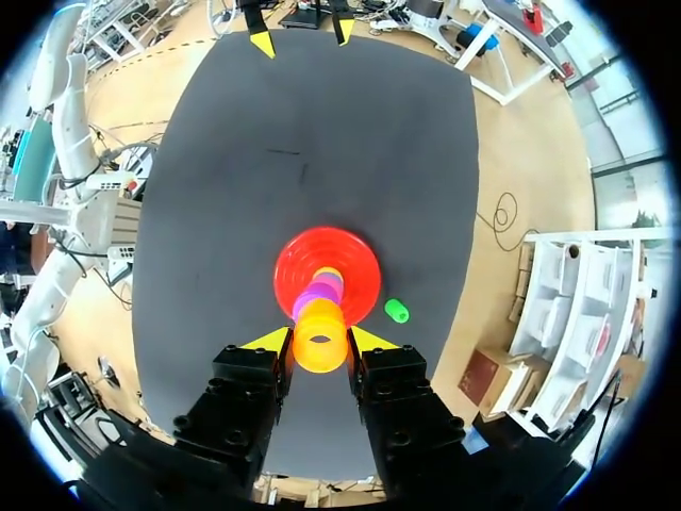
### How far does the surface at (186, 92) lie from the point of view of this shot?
35.5 centimeters

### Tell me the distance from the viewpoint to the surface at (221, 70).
35.4 centimeters

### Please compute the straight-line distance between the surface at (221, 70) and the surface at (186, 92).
9.8 centimeters

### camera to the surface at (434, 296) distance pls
36.7 centimeters

